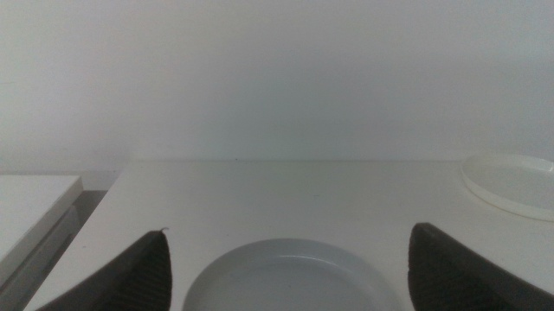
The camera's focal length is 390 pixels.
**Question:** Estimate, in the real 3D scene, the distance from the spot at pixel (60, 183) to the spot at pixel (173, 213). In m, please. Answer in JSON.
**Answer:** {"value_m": 0.190}

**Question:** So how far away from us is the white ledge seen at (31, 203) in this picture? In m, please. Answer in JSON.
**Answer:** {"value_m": 0.508}

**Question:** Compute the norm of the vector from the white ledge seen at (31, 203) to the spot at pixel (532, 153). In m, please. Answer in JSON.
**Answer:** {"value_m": 0.774}

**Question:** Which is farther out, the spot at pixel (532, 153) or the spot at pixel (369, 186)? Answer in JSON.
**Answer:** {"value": "spot at pixel (532, 153)"}

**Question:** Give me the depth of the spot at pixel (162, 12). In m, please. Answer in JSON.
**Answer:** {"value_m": 0.558}

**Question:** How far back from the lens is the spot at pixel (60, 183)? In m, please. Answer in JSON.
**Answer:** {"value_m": 0.559}

